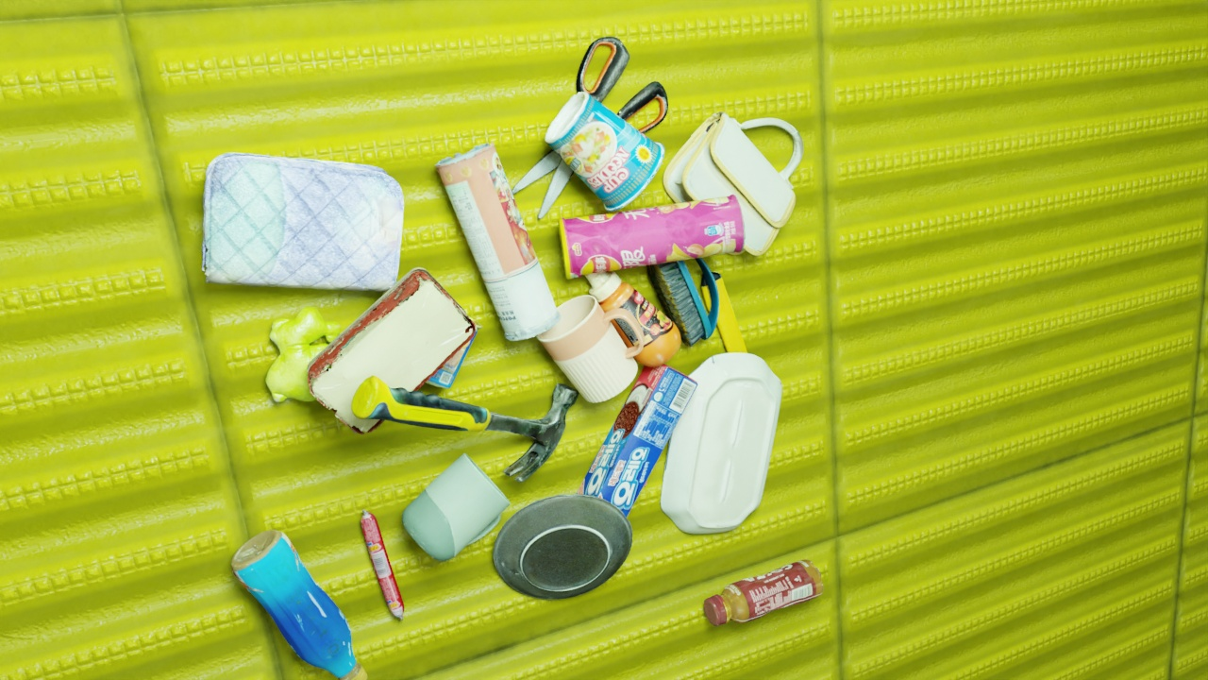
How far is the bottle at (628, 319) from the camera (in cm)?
106.9
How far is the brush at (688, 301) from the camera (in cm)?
109.2
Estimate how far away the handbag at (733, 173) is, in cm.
109.2
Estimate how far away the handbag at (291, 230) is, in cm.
89.3
